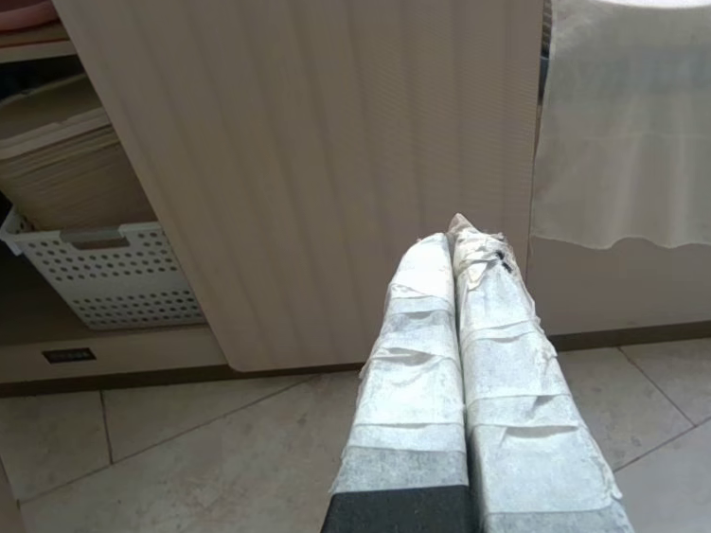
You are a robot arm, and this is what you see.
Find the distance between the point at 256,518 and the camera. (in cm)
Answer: That's 76.8 centimetres.
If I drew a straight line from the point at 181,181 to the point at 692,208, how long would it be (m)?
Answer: I'd say 0.563 metres.
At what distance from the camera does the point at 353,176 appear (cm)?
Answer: 64.2 centimetres from the camera.
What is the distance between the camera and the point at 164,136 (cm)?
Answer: Maybe 61.8 centimetres.
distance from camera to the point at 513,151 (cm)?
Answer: 61.2 centimetres.
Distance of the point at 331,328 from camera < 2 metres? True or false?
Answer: true
